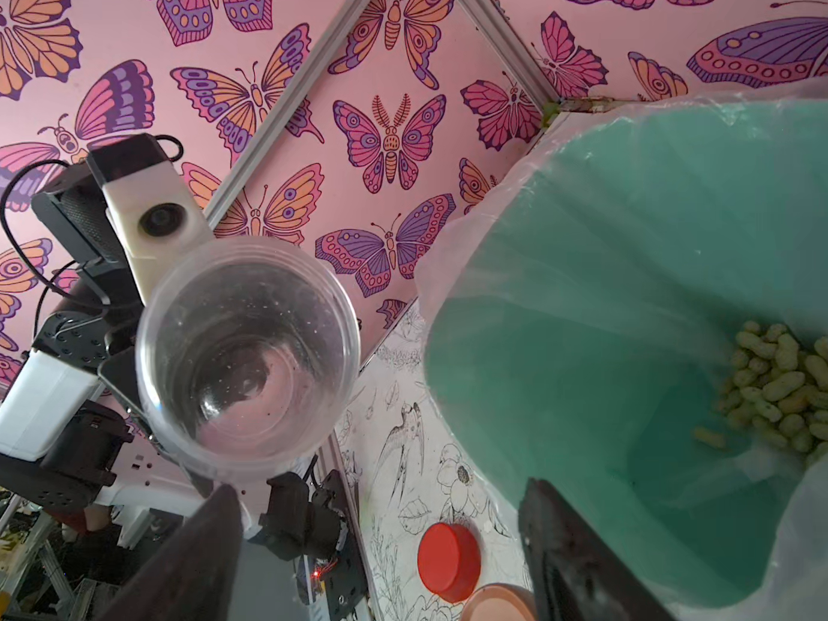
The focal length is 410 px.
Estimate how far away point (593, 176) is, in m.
0.28
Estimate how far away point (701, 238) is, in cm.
28.3
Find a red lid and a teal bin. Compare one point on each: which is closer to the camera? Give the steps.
Red lid: at (447, 549), depth ≈ 45.5 cm
Teal bin: at (696, 219), depth ≈ 27.2 cm
Comparison: 27.2 < 45.5
Answer: teal bin
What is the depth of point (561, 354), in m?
0.32
